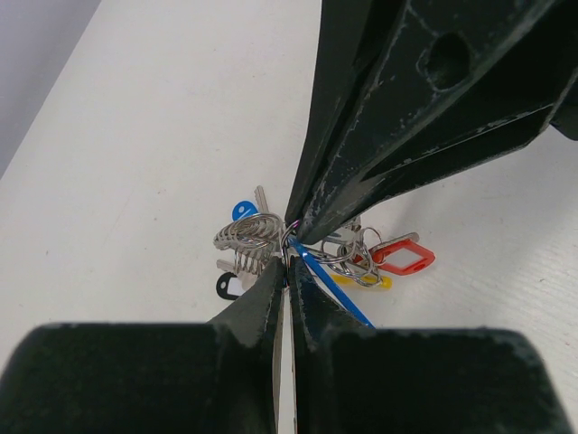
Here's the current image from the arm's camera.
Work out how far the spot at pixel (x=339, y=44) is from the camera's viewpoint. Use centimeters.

about 7.7 centimeters

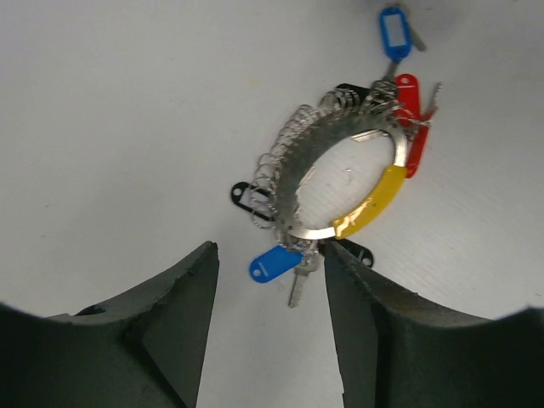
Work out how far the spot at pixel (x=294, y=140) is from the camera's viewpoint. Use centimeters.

about 28.7 centimeters

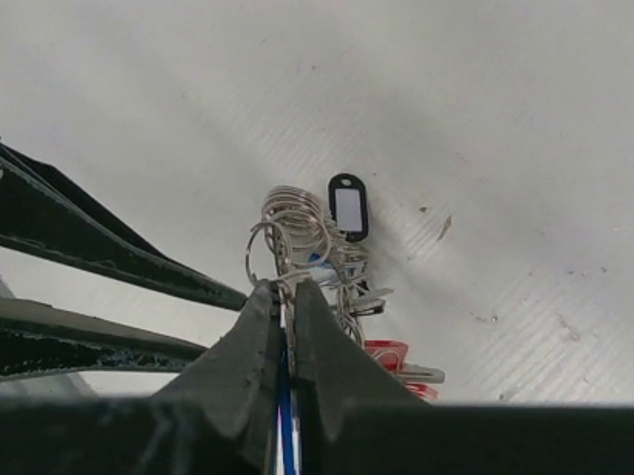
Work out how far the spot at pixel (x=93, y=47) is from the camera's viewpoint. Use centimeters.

about 40.9 centimeters

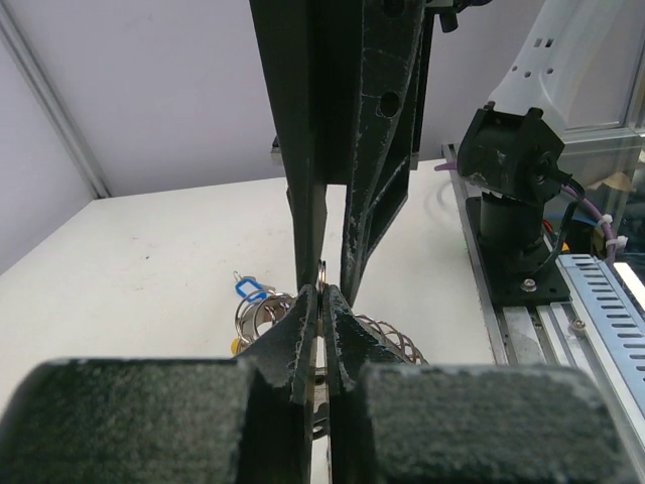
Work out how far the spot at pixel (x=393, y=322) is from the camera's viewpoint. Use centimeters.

about 38.7 centimeters

